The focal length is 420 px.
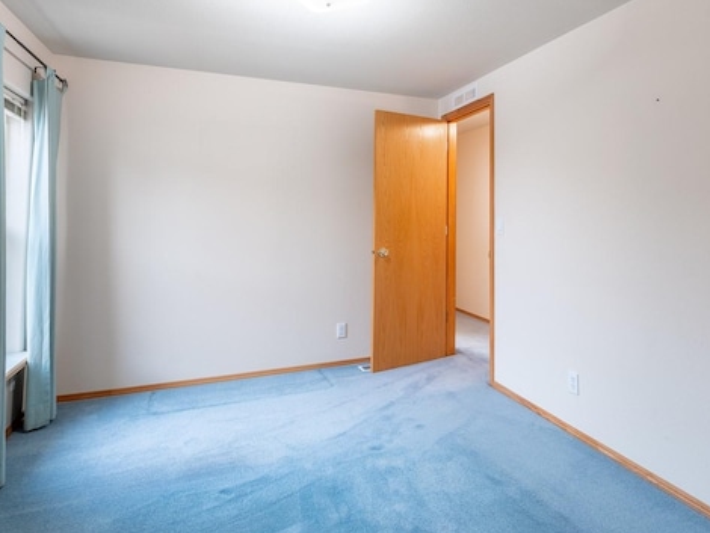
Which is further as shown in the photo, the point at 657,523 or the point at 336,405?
the point at 336,405

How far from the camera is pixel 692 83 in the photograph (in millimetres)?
1814

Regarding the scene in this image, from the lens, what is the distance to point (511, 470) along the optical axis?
2.17 m

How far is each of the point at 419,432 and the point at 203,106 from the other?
2.74 m

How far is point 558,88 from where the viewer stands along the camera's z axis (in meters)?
2.53

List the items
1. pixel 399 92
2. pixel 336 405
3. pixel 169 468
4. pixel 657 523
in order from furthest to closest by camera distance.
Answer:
pixel 399 92, pixel 336 405, pixel 169 468, pixel 657 523

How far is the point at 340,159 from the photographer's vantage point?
3591 mm

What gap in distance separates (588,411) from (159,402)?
2717mm

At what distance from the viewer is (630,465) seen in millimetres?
2188

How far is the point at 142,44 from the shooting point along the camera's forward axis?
8.67ft

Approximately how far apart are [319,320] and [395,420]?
1.20m

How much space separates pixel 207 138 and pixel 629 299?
296 centimetres

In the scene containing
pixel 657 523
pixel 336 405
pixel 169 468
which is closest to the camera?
pixel 657 523

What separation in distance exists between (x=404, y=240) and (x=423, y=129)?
99cm

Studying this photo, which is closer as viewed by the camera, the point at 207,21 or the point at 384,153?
the point at 207,21

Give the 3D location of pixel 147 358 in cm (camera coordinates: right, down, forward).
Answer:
(-152, 66, 319)

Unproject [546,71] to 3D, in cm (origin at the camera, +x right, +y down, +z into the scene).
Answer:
(122, -125, 261)

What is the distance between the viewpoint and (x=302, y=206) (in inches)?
138

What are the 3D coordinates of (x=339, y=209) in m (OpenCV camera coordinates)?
(-0.13, -0.50, 3.62)

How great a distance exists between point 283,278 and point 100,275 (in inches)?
51.0

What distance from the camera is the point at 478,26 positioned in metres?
2.35

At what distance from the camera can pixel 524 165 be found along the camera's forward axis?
9.33 feet

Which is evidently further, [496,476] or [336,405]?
[336,405]
